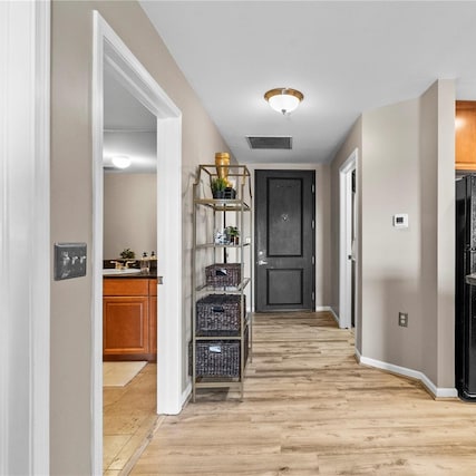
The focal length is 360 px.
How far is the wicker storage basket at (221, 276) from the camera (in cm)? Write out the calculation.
Endpoints: (205, 275), (241, 274)
Physical size ~ 29.1 cm
Apparent size = sqrt((241 - 205)**2 + (275 - 274)**2) = 36 px
Distance from the camera = focal length * physical size / apparent size = 360 * 29.1 / 36 = 291.0 cm
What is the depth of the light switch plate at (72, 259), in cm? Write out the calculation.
Endpoints: (70, 242), (70, 279)
Physical size ~ 12.9 cm
Apparent size = 279 - 242 = 37 px
Distance from the camera = focal length * physical size / apparent size = 360 * 12.9 / 37 = 125.5 cm
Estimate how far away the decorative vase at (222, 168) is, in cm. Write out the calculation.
Endpoints: (223, 151), (223, 183)
Physical size ~ 25.9 cm
Apparent size = 183 - 151 = 32 px
Distance from the camera = focal length * physical size / apparent size = 360 * 25.9 / 32 = 291.4 cm
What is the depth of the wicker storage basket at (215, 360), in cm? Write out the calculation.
Endpoints: (195, 358), (241, 358)
Physical size ~ 34.1 cm
Apparent size = 241 - 195 = 46 px
Distance from the camera = focal length * physical size / apparent size = 360 * 34.1 / 46 = 266.9 cm
